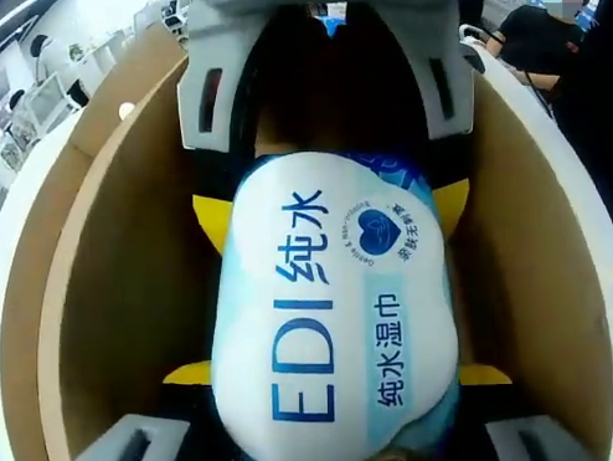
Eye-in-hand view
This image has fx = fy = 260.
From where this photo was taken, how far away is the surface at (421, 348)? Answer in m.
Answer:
0.060 meters
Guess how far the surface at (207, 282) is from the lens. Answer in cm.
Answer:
13.7 centimeters
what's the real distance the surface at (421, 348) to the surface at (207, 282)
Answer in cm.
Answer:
11.6 centimeters
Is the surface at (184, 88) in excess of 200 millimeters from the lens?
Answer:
no
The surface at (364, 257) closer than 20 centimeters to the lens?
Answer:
yes
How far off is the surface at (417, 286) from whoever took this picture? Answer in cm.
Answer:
6.8 centimeters
